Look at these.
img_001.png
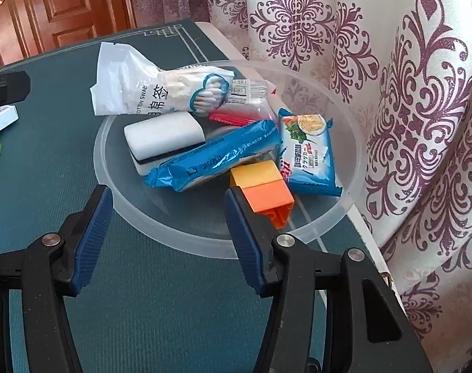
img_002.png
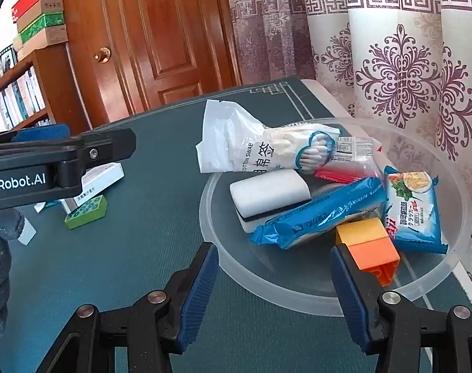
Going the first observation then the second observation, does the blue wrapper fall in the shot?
Yes
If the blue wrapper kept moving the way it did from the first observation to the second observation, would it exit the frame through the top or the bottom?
The bottom
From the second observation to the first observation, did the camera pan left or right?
Right
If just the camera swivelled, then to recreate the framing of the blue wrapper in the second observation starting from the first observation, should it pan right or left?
Left
